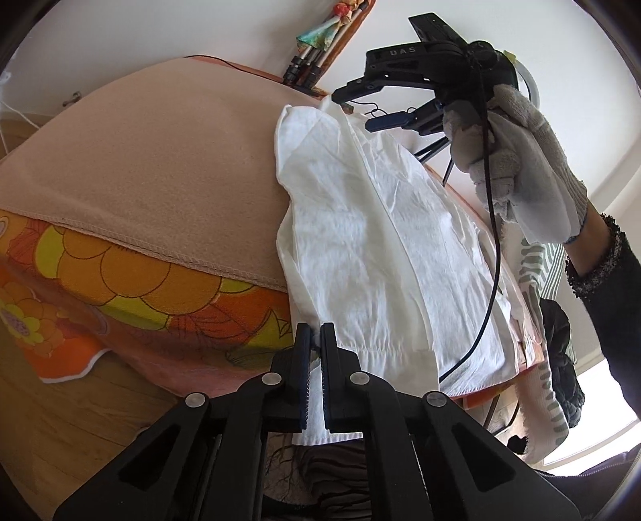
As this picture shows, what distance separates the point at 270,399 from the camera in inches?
2.72

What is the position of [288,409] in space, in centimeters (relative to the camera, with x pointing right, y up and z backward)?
(-1.0, -4.6, -6.6)

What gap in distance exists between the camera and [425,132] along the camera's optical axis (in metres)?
0.245

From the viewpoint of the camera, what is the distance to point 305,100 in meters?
0.438

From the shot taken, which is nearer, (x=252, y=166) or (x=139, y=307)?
(x=139, y=307)

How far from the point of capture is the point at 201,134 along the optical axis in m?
0.202

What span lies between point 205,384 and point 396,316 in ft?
0.452

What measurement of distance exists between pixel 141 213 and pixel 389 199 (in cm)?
27.5

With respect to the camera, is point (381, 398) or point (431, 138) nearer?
point (381, 398)

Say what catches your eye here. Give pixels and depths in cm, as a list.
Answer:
- white shirt (373, 240): 20.7 cm
- orange flowered cloth (120, 300): 9.4 cm
- peach cloth (152, 160): 15.4 cm

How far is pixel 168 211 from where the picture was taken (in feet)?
0.448

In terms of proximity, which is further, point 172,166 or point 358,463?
point 358,463

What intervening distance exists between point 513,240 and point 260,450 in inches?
43.19

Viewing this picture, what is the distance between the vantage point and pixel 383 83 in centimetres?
17.3

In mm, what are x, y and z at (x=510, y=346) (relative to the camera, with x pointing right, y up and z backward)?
(291, -129, -277)

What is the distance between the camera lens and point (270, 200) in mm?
192

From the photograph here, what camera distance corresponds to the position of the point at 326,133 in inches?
10.98

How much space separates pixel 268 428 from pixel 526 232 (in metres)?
0.219
